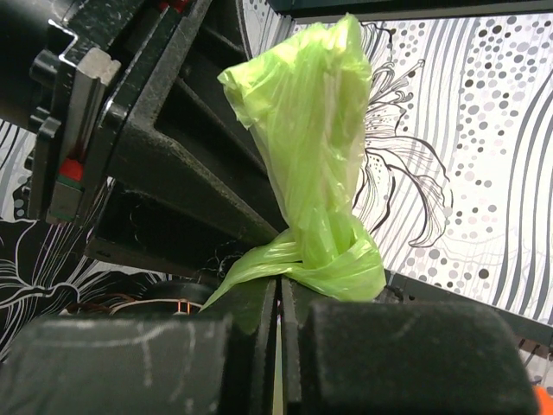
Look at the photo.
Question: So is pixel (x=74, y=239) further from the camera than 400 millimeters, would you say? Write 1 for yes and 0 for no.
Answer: 1

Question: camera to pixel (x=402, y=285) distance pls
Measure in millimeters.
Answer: around 572 millimeters

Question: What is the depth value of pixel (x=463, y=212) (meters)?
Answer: around 0.575 meters

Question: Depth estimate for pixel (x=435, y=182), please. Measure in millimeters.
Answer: around 607 millimeters

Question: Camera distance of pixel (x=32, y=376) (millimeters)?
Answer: around 30 millimeters

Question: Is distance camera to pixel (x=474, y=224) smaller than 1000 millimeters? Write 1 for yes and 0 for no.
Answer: 1

